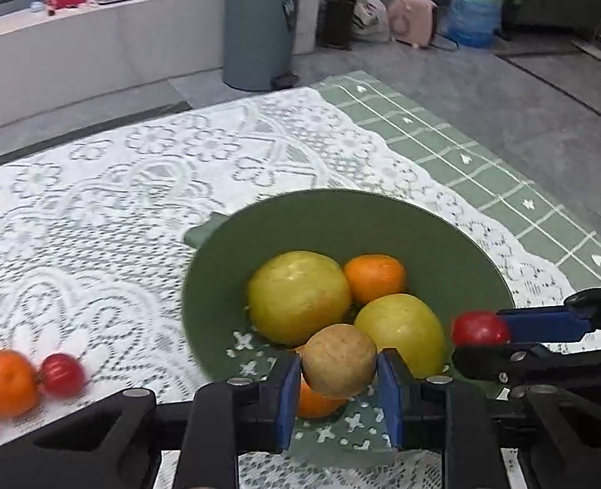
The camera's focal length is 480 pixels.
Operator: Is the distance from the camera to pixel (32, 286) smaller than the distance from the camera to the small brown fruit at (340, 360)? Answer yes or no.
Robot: No
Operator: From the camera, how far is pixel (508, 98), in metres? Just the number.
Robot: 1.737
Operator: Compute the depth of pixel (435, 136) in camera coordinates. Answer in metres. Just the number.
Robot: 0.578
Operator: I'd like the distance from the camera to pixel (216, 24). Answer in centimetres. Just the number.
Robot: 152.3
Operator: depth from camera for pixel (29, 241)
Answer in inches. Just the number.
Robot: 15.3
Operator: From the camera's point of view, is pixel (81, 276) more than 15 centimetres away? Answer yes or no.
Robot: Yes
